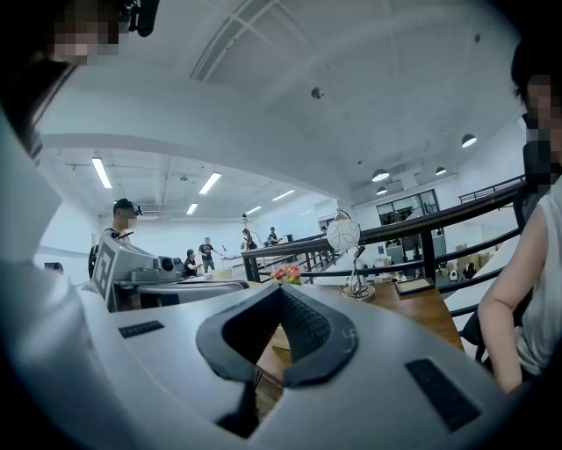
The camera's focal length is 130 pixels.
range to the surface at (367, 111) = 2.12 m.
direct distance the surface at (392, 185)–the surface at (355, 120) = 3.87 m.
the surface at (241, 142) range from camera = 1.74 m.
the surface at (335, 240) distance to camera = 0.48 m.
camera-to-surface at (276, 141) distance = 2.25 m.
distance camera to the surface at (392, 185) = 4.67 m.
